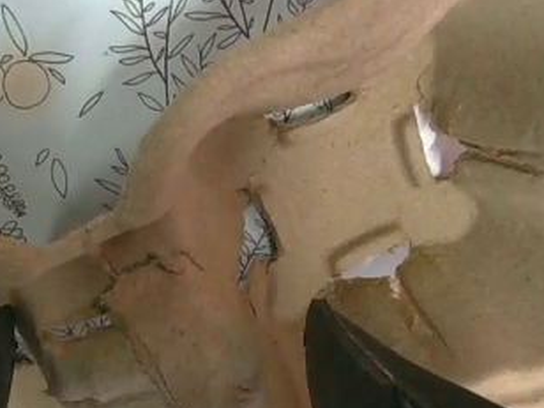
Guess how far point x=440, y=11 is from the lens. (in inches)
4.8
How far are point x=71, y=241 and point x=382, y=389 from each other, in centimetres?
6.2
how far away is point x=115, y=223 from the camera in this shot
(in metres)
0.123
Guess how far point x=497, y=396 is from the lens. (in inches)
5.9
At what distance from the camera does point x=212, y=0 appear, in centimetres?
14.5
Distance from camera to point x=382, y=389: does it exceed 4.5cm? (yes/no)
yes
